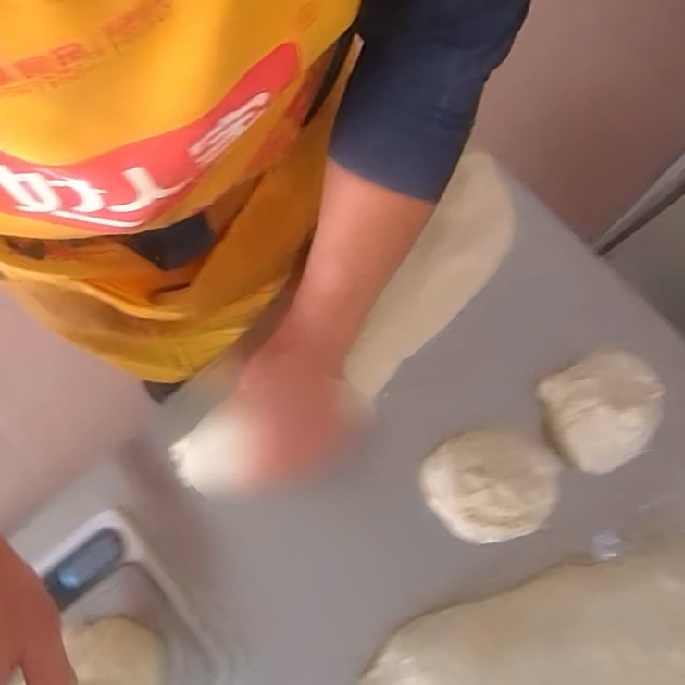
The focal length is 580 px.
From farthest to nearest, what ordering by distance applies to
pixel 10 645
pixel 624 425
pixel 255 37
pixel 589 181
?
pixel 589 181 → pixel 624 425 → pixel 10 645 → pixel 255 37

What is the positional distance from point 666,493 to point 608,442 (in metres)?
0.070

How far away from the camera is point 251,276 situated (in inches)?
22.10

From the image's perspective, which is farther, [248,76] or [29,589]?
[29,589]

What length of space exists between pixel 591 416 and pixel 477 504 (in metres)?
0.126

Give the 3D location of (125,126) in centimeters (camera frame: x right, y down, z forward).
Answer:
(-8.3, -8.3, 22.3)

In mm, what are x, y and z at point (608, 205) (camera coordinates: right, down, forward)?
(925, -474, 2014)

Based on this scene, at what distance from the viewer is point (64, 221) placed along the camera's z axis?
0.303 m

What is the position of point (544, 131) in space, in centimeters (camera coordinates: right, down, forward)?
(76.7, -79.9, 219.9)

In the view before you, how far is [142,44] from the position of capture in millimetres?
195

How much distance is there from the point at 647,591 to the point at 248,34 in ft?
1.561

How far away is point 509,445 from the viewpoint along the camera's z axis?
49.3cm

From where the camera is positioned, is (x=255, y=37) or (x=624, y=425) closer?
(x=255, y=37)

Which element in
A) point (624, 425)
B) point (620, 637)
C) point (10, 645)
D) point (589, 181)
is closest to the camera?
point (10, 645)

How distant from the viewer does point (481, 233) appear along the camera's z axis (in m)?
0.508

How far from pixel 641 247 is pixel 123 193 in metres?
0.868

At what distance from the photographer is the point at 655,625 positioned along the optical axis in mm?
437

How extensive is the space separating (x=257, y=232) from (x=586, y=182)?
1.922 meters

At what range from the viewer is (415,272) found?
0.498 m

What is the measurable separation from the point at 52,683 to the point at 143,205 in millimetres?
257

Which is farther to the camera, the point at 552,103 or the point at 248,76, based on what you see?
the point at 552,103

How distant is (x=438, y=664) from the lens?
0.445 metres

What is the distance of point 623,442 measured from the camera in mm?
482
